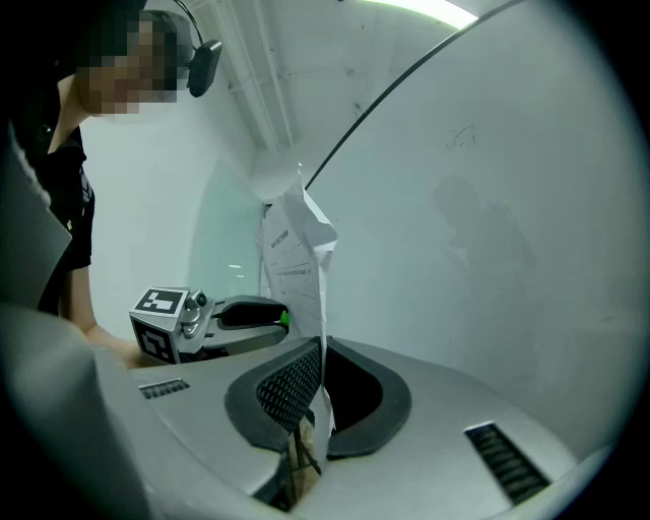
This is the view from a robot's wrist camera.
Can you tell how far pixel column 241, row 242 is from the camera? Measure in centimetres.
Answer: ~148.9 cm
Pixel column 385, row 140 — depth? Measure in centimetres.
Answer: ~25.5 cm
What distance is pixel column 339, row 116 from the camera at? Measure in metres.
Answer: ~1.766 m
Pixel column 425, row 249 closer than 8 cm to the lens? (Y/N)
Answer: N
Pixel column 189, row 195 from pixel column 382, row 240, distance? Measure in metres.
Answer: ~1.447 m
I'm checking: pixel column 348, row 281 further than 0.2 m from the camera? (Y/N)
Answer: Y
